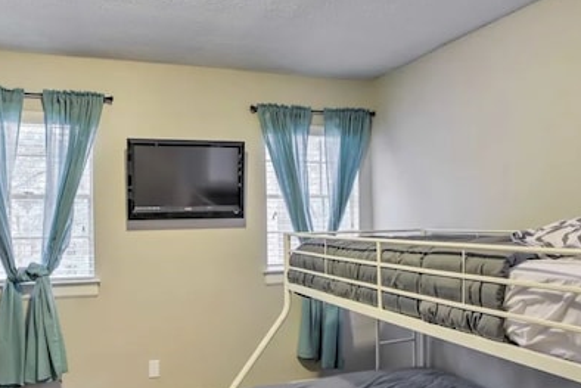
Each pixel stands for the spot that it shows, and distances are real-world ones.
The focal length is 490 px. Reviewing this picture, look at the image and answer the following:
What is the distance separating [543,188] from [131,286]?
2518 mm

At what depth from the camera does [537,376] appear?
2.68m

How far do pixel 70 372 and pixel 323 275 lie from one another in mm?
1833

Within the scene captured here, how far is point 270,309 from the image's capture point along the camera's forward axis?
3.59 m

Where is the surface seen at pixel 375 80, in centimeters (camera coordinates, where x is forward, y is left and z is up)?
(405, -65, 88)

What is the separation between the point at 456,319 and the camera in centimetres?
171

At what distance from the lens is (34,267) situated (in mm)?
2857

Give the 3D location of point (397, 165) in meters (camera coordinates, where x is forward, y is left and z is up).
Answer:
(3.81, -0.78, 0.20)

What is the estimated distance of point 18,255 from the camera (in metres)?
2.91

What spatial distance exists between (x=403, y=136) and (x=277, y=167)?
951 mm

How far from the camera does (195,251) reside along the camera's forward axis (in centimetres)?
339

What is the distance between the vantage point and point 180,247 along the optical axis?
11.0 ft

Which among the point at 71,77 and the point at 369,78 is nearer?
the point at 71,77

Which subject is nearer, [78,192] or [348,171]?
[78,192]

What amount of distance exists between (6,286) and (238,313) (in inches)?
61.8

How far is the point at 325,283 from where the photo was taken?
255 centimetres

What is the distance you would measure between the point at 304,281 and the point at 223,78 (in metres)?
1.65

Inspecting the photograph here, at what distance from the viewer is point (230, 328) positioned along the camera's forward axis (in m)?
3.46

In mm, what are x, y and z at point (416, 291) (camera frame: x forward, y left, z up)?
(1899, -472, -375)

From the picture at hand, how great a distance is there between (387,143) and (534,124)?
124cm

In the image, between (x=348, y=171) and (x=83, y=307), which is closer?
(x=83, y=307)
